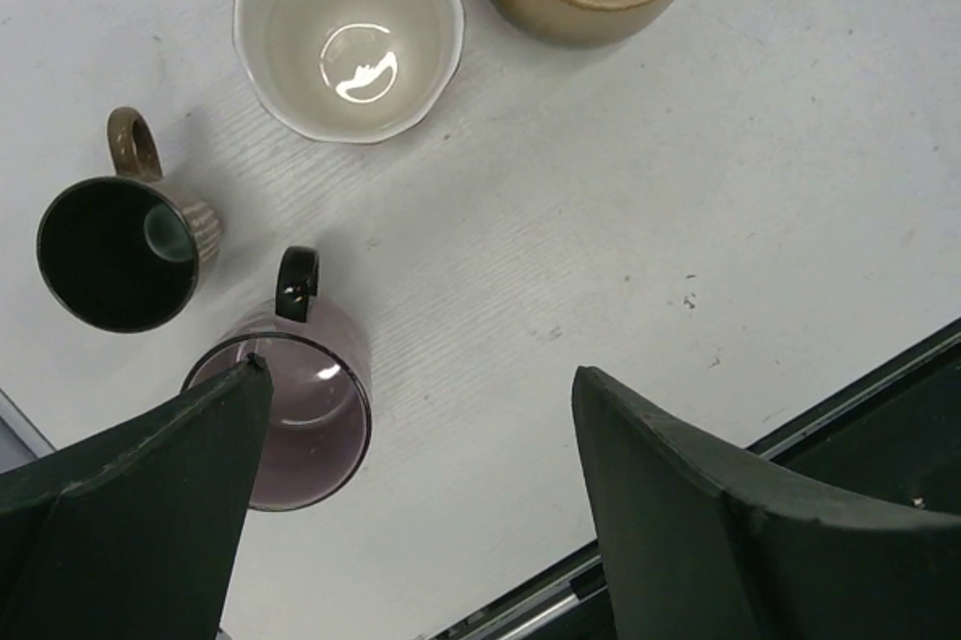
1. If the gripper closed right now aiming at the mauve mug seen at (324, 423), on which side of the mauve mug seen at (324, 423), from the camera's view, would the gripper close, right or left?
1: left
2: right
2
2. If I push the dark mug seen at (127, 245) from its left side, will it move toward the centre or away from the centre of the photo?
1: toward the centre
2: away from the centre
1
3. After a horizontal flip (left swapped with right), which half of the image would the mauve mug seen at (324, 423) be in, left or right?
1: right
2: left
1
